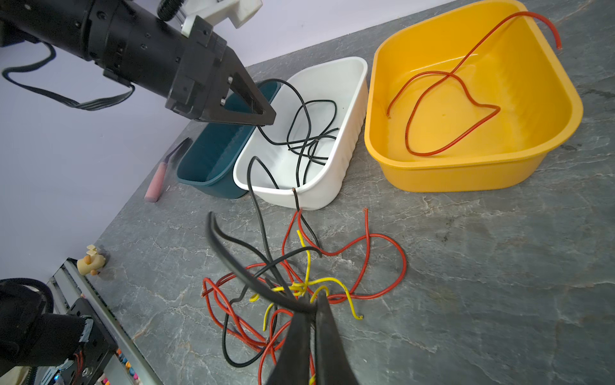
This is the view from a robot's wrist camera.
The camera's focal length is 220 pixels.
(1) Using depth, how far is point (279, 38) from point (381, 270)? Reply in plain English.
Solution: The real-world distance between point (279, 38) and point (381, 270) is approximately 27.3 inches.
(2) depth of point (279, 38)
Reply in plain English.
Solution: The scene depth at point (279, 38) is 26.2 inches.
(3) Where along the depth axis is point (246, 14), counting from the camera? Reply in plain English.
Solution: Point (246, 14) sits 8.5 inches from the camera.
